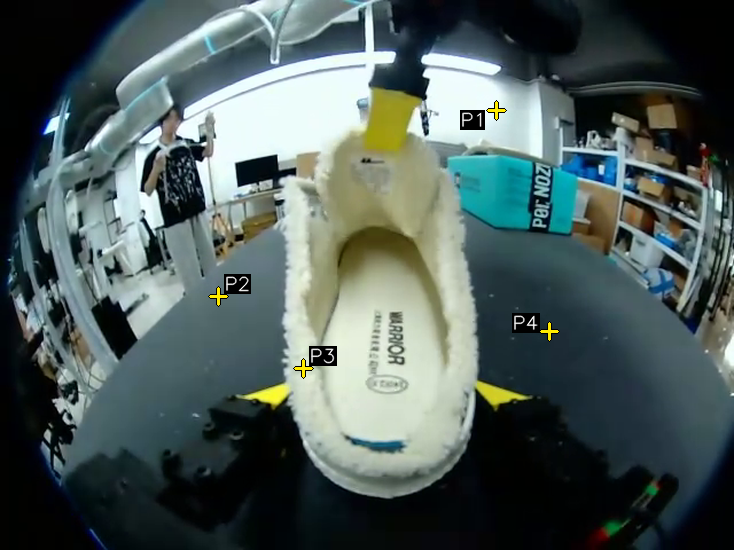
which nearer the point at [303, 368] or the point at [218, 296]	point at [303, 368]
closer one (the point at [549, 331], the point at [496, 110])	point at [549, 331]
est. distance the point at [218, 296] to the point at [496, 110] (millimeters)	4447
